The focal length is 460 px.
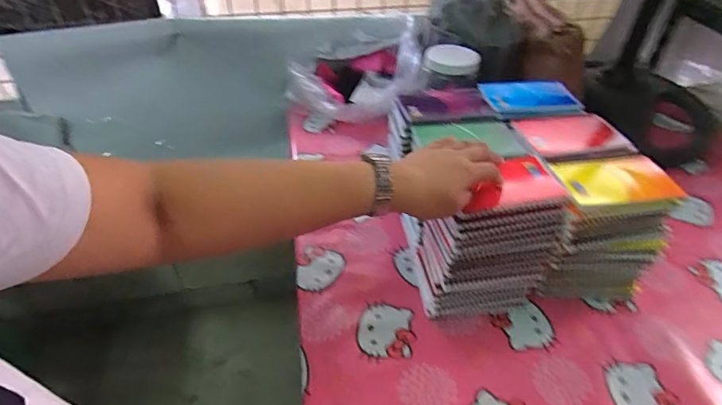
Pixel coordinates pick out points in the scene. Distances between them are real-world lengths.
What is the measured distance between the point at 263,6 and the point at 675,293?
91.2 cm

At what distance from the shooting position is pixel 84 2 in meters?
0.90

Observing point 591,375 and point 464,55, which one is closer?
point 591,375

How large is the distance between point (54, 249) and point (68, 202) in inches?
1.22

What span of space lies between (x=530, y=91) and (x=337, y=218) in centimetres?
44.0

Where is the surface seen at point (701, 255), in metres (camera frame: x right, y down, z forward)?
(0.506, 0.079, 0.675)

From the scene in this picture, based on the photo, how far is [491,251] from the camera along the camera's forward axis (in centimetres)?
53.0

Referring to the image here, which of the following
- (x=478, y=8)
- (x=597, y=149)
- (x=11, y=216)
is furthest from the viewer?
(x=478, y=8)

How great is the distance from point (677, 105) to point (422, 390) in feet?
2.88

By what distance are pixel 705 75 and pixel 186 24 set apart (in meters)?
1.32

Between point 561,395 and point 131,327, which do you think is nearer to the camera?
point 561,395

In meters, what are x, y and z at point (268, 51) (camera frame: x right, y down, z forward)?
(-0.200, -0.329, 1.009)

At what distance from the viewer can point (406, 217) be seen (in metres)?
0.71

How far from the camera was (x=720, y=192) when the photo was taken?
2.573ft

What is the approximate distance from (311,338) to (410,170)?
0.26 meters

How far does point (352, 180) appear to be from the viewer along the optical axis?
425 mm

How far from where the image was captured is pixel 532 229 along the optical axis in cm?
52.2

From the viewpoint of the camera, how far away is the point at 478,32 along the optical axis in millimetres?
863

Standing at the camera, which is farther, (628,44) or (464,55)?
(628,44)

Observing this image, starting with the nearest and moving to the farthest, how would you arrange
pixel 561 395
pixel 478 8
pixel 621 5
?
1. pixel 561 395
2. pixel 478 8
3. pixel 621 5

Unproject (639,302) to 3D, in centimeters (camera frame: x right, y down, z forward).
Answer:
(37.7, 13.7, 61.4)

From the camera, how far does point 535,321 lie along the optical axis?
59.1 centimetres

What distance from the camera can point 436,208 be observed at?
45.5cm
